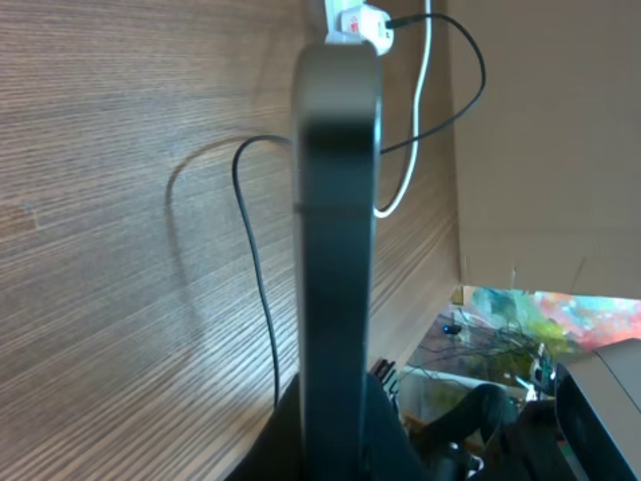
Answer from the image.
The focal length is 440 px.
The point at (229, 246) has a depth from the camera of 0.372 metres.
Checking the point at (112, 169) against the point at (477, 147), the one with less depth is the point at (112, 169).
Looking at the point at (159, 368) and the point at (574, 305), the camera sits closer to the point at (159, 368).
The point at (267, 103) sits 0.402 metres from the camera.
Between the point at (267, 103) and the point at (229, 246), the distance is 0.138 metres.
